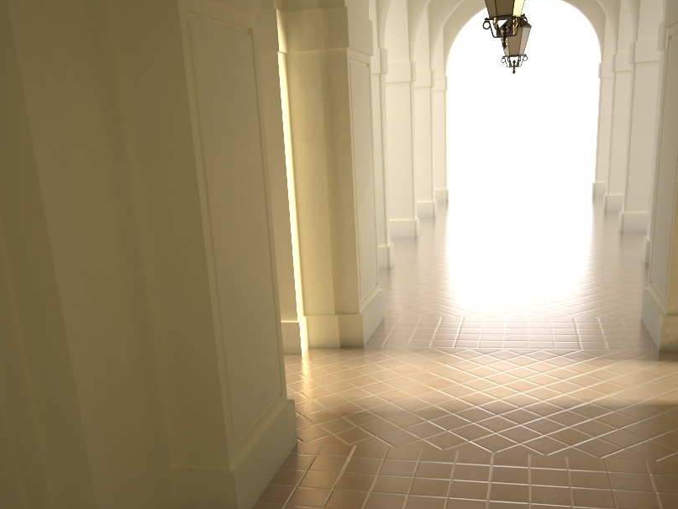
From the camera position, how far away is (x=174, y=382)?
5097 millimetres

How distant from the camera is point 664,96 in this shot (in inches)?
371

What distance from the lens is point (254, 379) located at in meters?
5.68

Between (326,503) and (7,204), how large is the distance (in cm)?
308

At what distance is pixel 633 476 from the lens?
5597 mm

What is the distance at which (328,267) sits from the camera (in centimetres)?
932

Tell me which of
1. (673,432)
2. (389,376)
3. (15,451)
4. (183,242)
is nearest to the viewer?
(15,451)

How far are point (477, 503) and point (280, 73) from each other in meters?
5.47

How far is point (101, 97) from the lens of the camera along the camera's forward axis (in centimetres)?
456

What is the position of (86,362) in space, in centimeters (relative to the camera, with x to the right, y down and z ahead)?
(-148, 63, 424)

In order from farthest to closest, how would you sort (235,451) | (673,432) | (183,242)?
(673,432) > (235,451) > (183,242)

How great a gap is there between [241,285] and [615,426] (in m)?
3.64

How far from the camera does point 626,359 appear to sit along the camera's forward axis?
330 inches

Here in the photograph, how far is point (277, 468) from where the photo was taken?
5999 mm

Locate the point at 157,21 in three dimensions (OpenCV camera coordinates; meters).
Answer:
(-1.10, -1.39, 4.66)

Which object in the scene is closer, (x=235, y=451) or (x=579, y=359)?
(x=235, y=451)

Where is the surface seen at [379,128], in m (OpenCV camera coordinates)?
(0.74, -2.29, 14.19)

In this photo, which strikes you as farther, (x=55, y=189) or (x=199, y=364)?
(x=199, y=364)

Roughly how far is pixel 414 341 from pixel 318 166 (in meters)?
2.53

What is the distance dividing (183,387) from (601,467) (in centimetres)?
337

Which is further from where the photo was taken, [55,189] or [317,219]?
[317,219]

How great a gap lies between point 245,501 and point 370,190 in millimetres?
5737

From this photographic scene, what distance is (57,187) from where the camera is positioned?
4.08 m
